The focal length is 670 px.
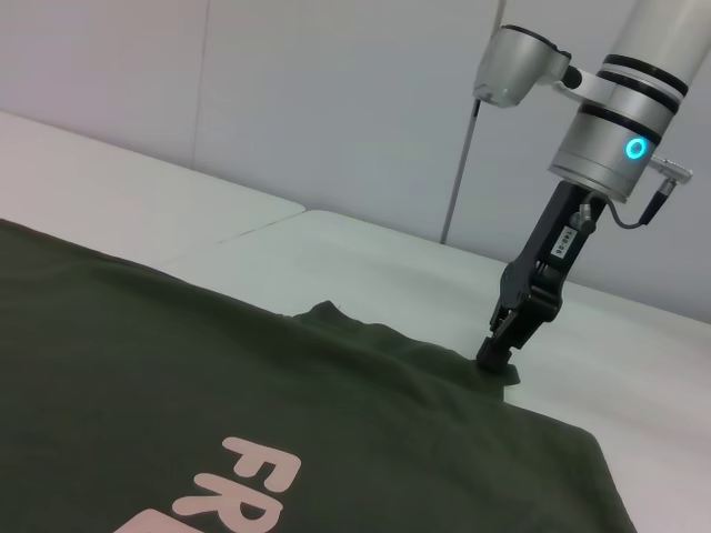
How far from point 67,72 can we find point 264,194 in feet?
1.20

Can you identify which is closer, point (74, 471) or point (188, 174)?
point (74, 471)

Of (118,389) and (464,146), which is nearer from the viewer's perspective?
(118,389)

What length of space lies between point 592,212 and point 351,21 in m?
0.49

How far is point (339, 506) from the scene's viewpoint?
350 millimetres

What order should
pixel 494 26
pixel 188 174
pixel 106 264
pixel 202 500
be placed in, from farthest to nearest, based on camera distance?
pixel 188 174 > pixel 494 26 > pixel 106 264 > pixel 202 500

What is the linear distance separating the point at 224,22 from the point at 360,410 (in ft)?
2.11

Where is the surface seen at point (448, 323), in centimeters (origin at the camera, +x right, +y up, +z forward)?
(9.1, -4.9, 61.6)

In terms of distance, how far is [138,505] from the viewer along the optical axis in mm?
326

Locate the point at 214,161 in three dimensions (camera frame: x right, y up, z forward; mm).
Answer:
(-189, 155, 963)

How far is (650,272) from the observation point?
77.7cm

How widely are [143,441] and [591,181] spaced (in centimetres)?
31.8

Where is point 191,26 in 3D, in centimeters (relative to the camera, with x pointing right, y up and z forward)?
(-21.0, 33.0, 91.9)

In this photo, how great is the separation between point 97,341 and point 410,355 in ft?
0.75

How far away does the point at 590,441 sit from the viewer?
17.35 inches

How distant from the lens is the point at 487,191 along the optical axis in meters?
0.82

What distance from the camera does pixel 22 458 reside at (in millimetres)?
342

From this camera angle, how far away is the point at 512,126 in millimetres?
792

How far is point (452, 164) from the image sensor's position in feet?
2.73

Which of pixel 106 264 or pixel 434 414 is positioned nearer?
pixel 434 414

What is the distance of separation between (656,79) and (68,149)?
77.4 cm

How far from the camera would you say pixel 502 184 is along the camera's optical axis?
815 millimetres

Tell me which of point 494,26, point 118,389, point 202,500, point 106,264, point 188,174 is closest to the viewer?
point 202,500
